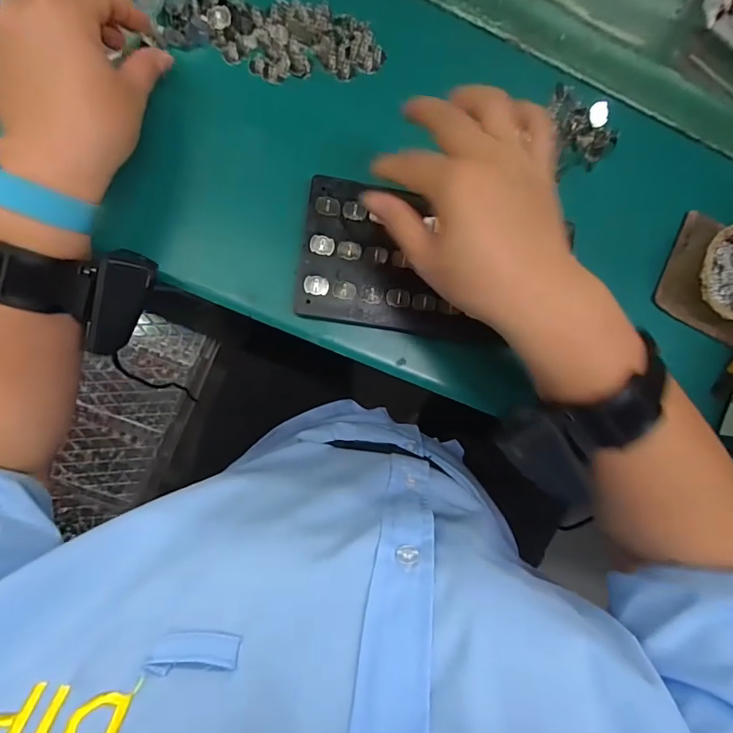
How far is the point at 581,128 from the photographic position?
384 mm

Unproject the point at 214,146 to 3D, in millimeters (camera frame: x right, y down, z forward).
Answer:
(-123, -180, 381)

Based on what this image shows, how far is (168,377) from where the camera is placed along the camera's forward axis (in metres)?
0.619

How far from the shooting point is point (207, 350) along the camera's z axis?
607 mm

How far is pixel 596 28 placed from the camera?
0.398 meters

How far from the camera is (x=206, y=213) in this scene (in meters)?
0.396

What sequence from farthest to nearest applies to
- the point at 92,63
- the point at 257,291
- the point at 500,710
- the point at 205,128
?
the point at 257,291
the point at 205,128
the point at 92,63
the point at 500,710

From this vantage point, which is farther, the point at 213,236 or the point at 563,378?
the point at 213,236

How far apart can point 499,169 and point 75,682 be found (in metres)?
0.284

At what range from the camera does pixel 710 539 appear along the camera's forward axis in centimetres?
25.3

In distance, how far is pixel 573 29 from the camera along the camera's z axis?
0.392 meters

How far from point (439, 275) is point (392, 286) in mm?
102

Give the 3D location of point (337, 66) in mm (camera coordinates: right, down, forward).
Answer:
(-23, -245, 375)

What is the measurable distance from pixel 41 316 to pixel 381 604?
0.274m

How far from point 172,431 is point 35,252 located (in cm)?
35.7

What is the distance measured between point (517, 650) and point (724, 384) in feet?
1.098

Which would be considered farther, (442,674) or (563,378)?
(563,378)

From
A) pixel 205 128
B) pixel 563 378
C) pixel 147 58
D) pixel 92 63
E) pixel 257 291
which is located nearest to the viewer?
pixel 563 378

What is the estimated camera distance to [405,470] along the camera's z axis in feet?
1.127

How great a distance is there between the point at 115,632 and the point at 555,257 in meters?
0.265

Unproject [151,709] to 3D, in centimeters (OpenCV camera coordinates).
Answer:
(-7.7, 12.4, 16.7)

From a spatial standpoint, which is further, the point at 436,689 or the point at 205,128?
the point at 205,128

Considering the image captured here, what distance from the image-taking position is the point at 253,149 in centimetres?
39.2
